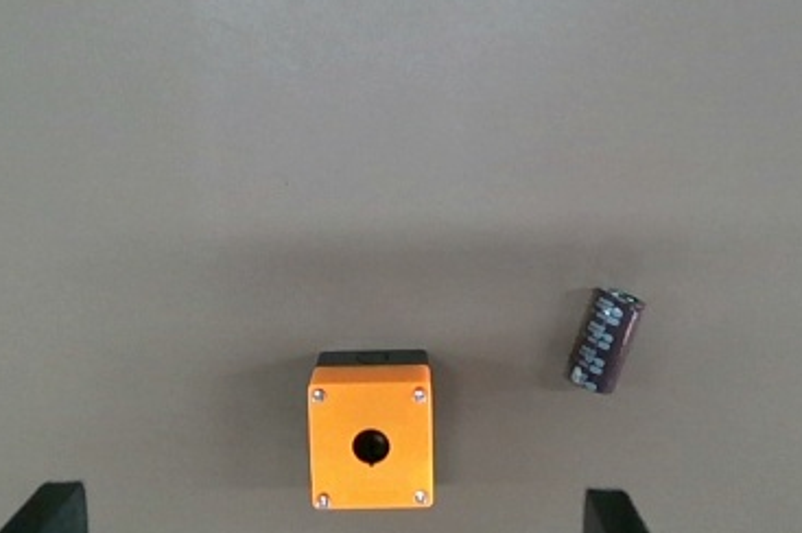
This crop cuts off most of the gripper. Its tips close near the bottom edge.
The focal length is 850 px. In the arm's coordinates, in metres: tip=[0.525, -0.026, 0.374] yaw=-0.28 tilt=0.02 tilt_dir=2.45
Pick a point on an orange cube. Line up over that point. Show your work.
Orange cube: pixel (374, 433)
Spot straight below the gripper: (385, 231)
Error right in the image ≈ -0.008 m
Error up in the image ≈ -0.117 m
Image right, in the arm's axes = (cos(yaw), sin(yaw)) = (cos(-0.28), sin(-0.28)) = (0.961, -0.276)
Image up, in the arm's axes = (-sin(yaw), cos(yaw)) = (0.276, 0.961)
Move = error right · image right + error up · image up = -0.008 · (0.961, -0.276) + (-0.117) · (0.276, 0.961) = (-0.040, -0.110) m
New position = tip + move = (0.525, -0.026) + (-0.040, -0.110) = (0.485, -0.136) m
Length of the move = √((-0.040)² + (-0.110)²) = 0.117 m
Lined up to begin with (within 0.02 m)? 0.117 ≥ 0.02, so no
